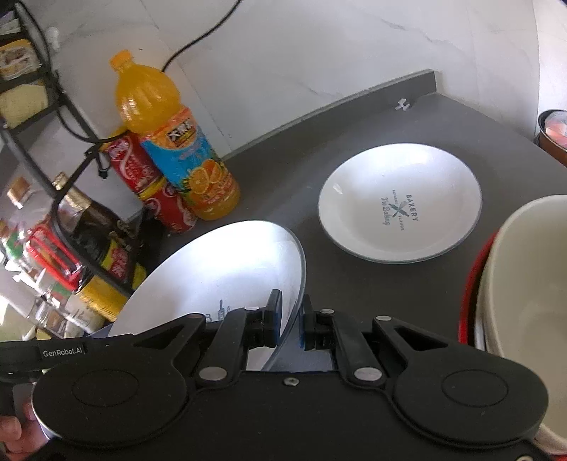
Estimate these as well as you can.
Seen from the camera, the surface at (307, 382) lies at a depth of 0.054 meters.
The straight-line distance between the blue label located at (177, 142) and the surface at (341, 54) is 0.292 meters.
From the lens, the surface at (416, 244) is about 0.233 meters away.
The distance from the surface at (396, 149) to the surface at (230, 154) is 0.264 meters.
